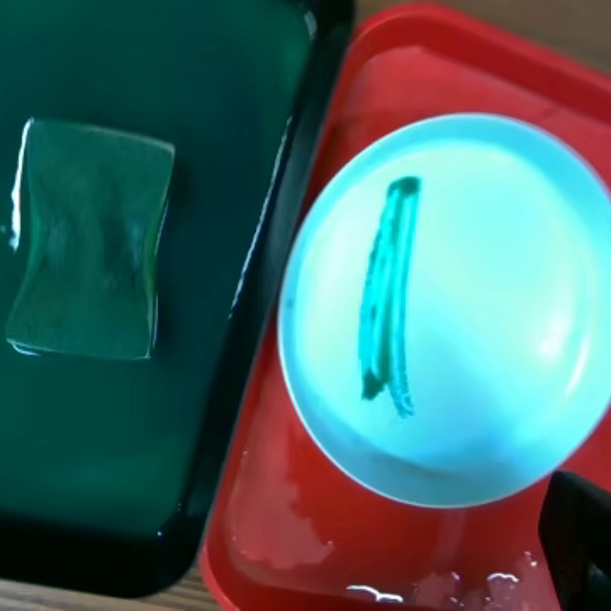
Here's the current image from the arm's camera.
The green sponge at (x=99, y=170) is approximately 5 centimeters in width.
